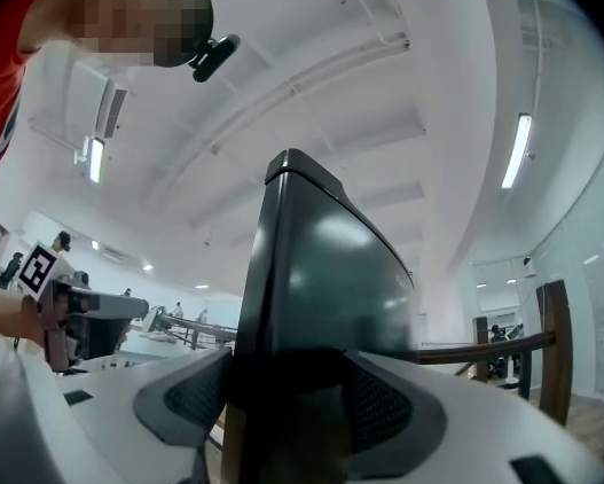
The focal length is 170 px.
Tell me how far into the scene the point at (186,244) sits, measured from the camera. In meters, please. Round it.
Answer:
4.8 meters
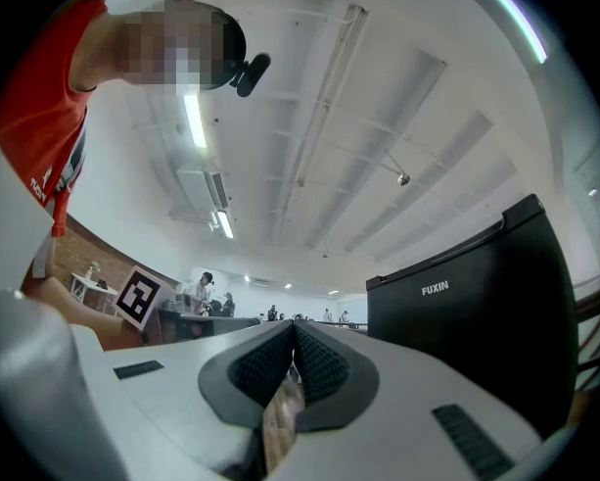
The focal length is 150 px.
Tell me how far into the scene the point at (283,273) sits, measured from the camera. In meters, please. Round it.
Answer:
5.3 meters
